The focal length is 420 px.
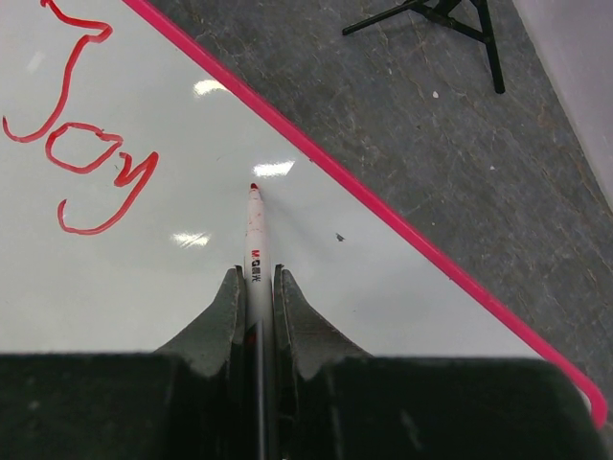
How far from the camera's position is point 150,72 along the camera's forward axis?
17.1cm

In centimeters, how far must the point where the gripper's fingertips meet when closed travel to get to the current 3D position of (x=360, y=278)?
6.3

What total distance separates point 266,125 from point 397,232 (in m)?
0.07

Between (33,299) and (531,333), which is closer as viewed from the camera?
(531,333)

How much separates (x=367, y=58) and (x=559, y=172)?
252 mm

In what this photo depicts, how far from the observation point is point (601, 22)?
1.516 ft

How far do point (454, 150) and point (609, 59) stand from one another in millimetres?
198

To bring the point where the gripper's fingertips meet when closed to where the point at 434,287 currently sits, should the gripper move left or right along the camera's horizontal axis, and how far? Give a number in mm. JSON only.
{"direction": "right", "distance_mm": 73}

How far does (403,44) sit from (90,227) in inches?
14.52

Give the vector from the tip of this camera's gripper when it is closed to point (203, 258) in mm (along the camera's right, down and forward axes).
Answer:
(-36, -3, 56)

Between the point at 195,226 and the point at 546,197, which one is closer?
the point at 195,226

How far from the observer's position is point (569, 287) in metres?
0.47

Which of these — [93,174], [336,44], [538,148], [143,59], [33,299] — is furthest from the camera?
[538,148]

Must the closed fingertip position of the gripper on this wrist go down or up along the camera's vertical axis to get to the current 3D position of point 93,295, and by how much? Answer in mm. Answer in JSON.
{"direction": "down", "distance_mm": 20}

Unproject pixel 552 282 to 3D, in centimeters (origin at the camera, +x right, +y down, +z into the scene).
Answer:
(26.1, 5.6, 46.5)

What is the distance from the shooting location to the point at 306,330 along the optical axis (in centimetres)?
8.9

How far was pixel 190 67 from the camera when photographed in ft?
0.55

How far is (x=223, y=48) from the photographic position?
37.8cm

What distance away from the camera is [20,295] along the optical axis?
23.2 centimetres

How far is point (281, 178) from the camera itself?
0.18 meters

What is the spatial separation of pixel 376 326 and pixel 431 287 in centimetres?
3.3

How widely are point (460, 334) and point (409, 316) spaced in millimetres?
25

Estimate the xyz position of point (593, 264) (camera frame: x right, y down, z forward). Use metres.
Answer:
(0.315, 0.039, 0.485)

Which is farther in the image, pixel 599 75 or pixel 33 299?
pixel 599 75

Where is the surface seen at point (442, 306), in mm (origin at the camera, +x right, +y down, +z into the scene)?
(62, 35, 198)

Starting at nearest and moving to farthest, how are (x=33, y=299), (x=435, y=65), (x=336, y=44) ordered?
(x=33, y=299), (x=336, y=44), (x=435, y=65)

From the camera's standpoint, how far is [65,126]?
18.6cm
